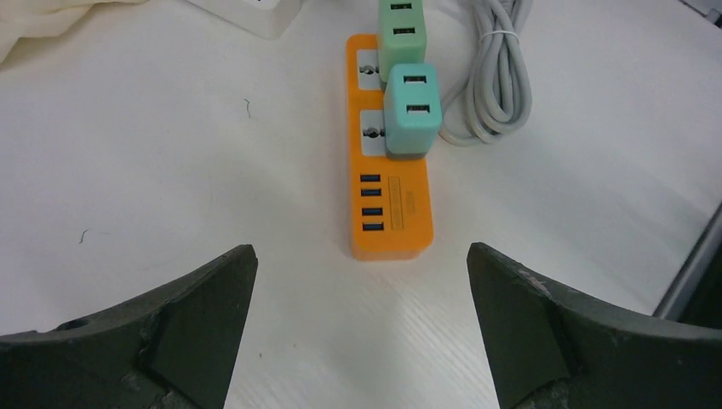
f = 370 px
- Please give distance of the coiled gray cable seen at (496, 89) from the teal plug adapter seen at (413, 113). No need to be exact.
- 4 inches
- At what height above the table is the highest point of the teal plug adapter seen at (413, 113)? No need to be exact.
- 3 inches
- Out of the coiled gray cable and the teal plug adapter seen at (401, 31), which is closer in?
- the teal plug adapter
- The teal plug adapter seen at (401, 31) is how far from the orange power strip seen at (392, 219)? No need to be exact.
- 4 inches
